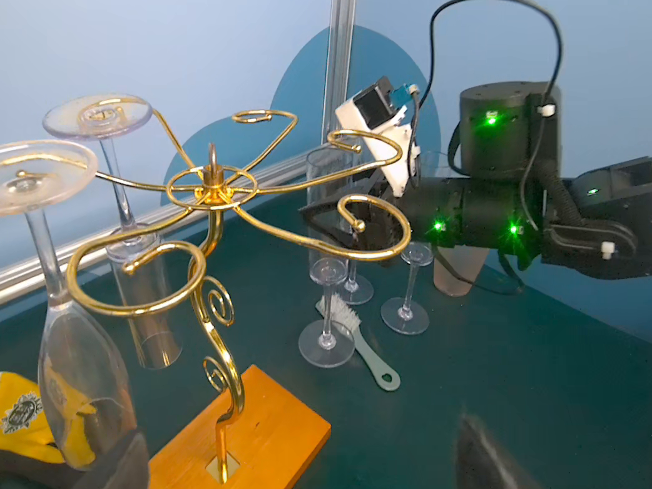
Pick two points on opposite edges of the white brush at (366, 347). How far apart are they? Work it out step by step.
Physical span ≈ 14.2 cm
Opposite edges: (332, 298), (395, 389)
Apparent span = √((395 − 332)² + (389 − 298)²) = 111 px
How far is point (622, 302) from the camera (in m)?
0.659
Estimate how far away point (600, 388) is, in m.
0.549
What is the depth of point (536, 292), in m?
0.691
